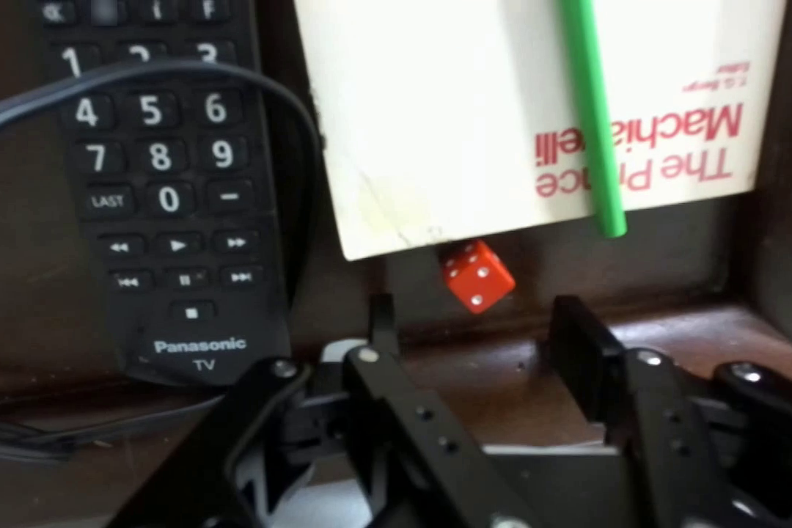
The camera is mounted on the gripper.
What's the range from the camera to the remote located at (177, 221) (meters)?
approximately 0.137 m
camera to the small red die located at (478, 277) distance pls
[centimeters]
approximately 16.4 cm
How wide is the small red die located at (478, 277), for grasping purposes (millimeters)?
approximately 18 mm
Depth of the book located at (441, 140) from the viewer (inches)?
approximately 6.0 in
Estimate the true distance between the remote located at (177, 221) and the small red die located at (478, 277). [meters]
approximately 0.087 m
